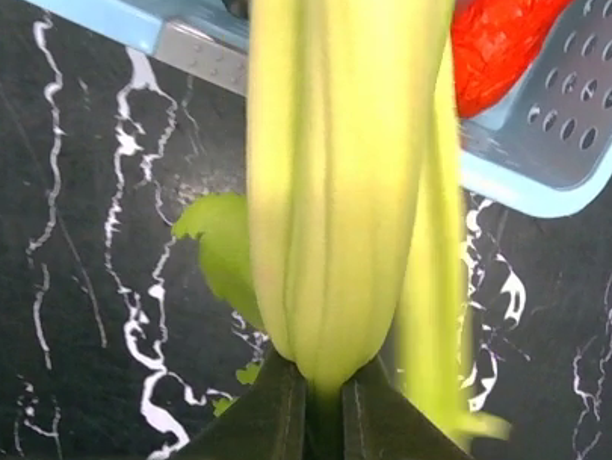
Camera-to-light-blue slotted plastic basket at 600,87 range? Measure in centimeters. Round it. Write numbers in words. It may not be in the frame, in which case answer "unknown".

twenty-two centimetres

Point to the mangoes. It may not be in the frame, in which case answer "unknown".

unknown

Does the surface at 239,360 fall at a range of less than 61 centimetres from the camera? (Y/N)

Y

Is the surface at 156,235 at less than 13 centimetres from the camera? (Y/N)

N

